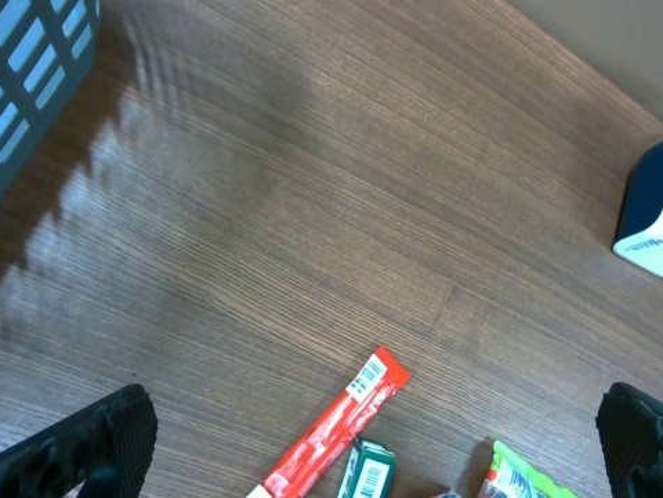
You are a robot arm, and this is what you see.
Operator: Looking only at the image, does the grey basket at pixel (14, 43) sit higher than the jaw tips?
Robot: Yes.
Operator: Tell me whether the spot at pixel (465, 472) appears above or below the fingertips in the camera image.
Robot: Below.
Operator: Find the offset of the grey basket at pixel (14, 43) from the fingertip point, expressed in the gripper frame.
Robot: Left: 163 millimetres, then up: 68 millimetres, then forward: 149 millimetres.
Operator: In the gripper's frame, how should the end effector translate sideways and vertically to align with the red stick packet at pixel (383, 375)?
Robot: Right: 3 millimetres, then down: 158 millimetres.
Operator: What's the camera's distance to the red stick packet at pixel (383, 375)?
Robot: 333 millimetres.
